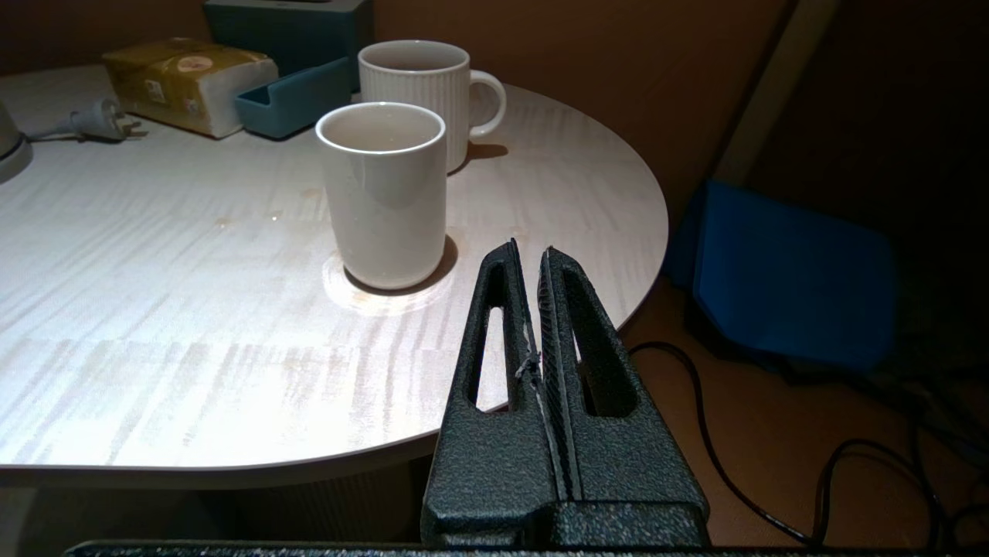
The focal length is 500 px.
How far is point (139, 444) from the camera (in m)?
0.237
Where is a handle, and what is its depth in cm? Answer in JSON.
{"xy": [502, 104], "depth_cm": 45.2}
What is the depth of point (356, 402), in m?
0.261
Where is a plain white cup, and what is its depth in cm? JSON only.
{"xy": [384, 193], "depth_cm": 26.6}
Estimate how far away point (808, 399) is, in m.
0.659
